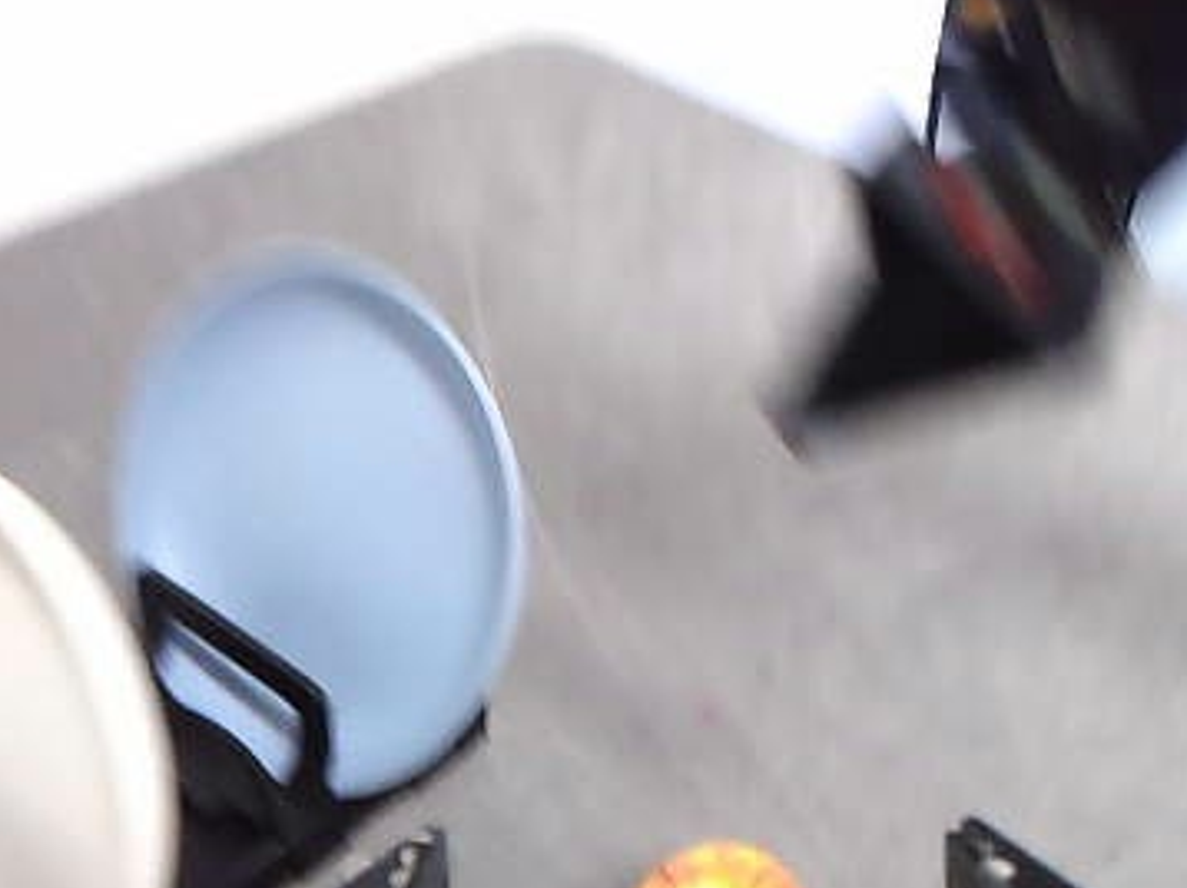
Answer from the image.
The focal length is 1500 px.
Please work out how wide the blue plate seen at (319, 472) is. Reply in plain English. For the blue plate seen at (319, 472), the width is 18.6 cm.
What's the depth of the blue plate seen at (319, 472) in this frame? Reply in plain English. The estimated depth of the blue plate seen at (319, 472) from the camera is 58.7 cm.
